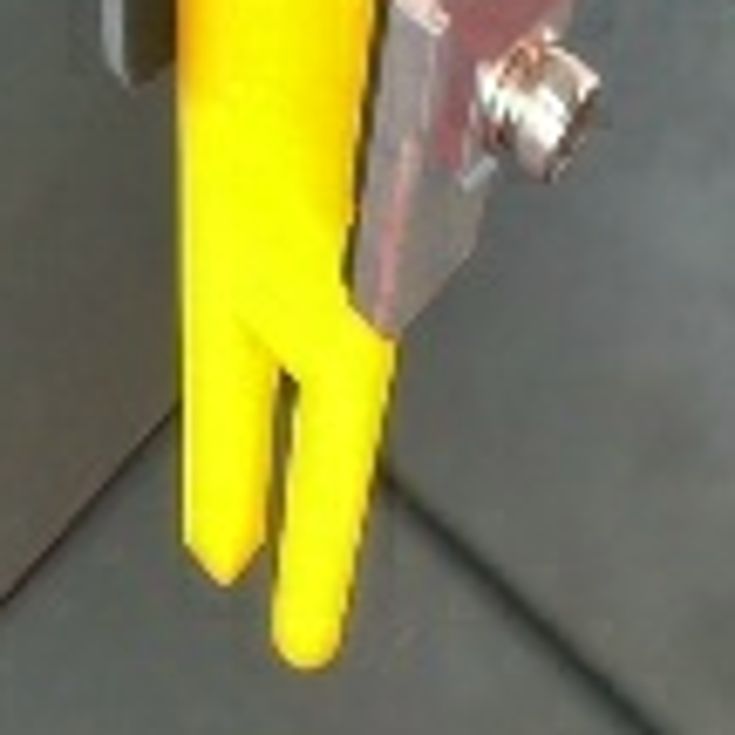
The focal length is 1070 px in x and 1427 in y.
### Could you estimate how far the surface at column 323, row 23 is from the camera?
Approximately 0.133 m

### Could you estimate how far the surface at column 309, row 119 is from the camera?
Approximately 0.144 m

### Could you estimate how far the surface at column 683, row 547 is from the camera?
Approximately 0.445 m

